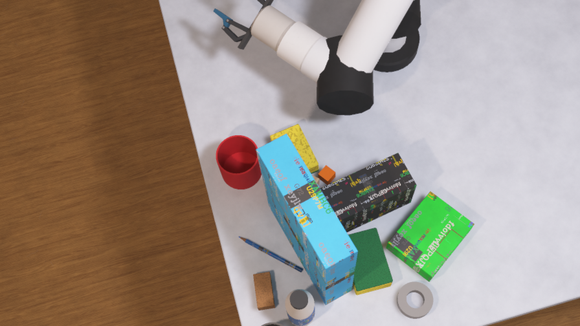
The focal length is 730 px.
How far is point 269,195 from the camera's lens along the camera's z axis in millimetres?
1272

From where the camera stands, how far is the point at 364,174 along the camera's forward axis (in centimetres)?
129.5

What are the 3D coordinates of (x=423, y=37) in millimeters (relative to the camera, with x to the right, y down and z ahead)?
(274, -258, 1505)

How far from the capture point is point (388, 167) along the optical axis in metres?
1.298

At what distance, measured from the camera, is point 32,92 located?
2344 mm

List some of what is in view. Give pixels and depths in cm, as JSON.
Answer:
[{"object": "box", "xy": [263, 291], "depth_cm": 130.0}, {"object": "block", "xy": [327, 174], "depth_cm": 137.8}, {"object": "mug", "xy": [238, 161], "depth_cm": 141.8}]

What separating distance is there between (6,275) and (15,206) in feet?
0.689

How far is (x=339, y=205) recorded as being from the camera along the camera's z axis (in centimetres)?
127.6

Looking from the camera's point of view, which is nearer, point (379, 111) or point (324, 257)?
point (324, 257)

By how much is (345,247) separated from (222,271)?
1.092 m

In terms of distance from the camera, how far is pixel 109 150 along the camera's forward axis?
2257 millimetres

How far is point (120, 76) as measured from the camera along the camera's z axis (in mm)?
2352

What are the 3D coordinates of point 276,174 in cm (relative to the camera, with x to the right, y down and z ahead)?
(-2.1, 1.7, 110.8)

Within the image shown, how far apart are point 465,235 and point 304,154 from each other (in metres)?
0.331

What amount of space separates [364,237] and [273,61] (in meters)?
0.426

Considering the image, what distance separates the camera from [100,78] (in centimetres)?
235.2

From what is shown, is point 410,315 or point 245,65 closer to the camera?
point 410,315

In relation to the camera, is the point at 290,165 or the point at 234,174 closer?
the point at 290,165
